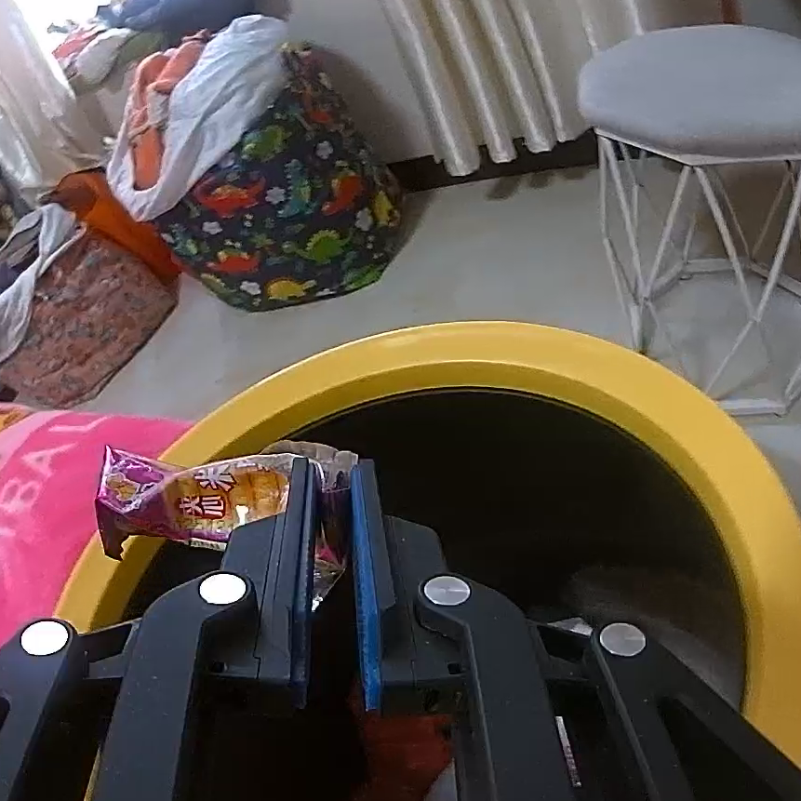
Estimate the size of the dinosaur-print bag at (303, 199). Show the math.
True size: about 49.0 cm
Opposite edges: (227, 301), (355, 130)
Apparent size = sqrt((355 - 227)^2 + (301 - 130)^2) = 214 px
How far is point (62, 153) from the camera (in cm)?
159.4
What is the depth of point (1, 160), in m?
1.614
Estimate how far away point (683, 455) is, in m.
0.156
